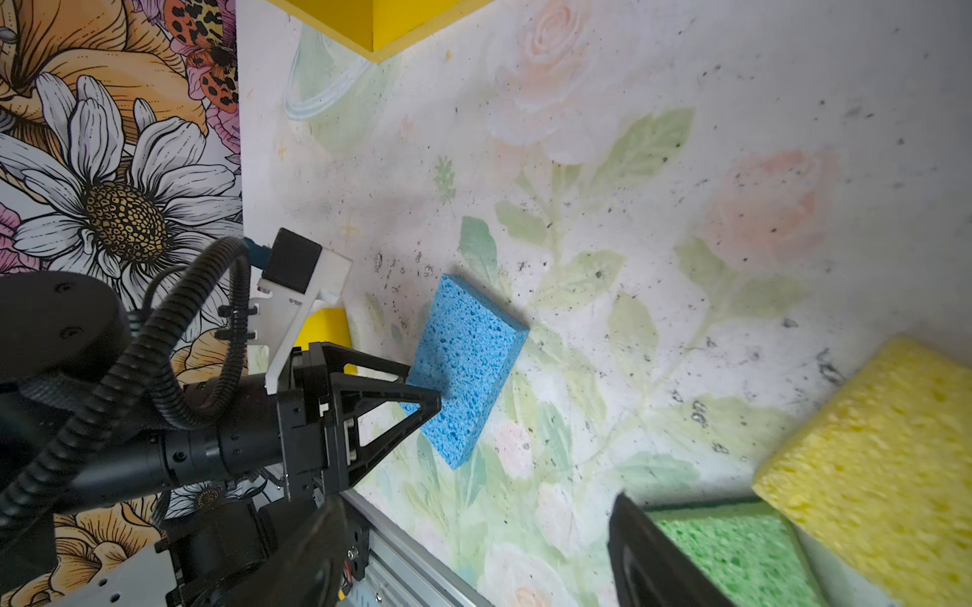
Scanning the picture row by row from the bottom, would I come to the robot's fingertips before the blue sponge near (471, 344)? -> yes
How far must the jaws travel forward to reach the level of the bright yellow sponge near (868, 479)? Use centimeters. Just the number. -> 2.4
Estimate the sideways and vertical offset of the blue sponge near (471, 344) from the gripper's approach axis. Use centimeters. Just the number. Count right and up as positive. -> -0.1, -3.4
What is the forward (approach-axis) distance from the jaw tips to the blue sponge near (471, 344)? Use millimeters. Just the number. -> 145
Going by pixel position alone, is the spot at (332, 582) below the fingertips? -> yes
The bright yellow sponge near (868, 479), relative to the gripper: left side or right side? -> right
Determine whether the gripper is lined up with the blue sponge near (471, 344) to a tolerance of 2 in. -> yes
